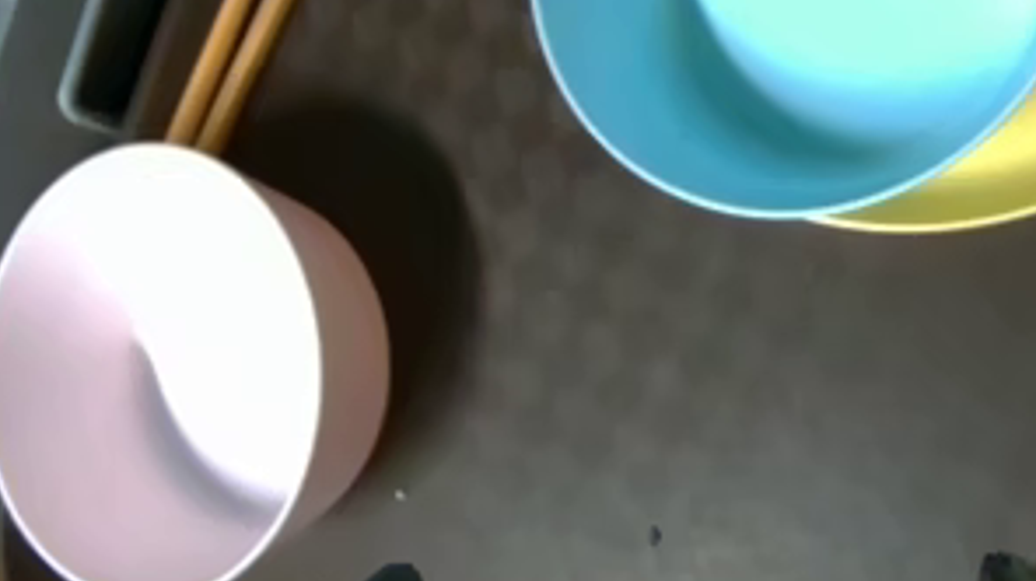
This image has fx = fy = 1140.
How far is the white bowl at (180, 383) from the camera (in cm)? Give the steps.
Physical size ≈ 11.8 cm
Edge pixels: (1, 485), (337, 239)
Size in pixels = sqrt((337 - 1)^2 + (485 - 239)^2) = 416 px
Depth = focal length * physical size / size in pixels = 1140 * 11.8 / 416 = 32.3 cm
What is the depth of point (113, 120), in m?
0.34
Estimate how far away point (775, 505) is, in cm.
27.8
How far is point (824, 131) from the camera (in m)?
0.27
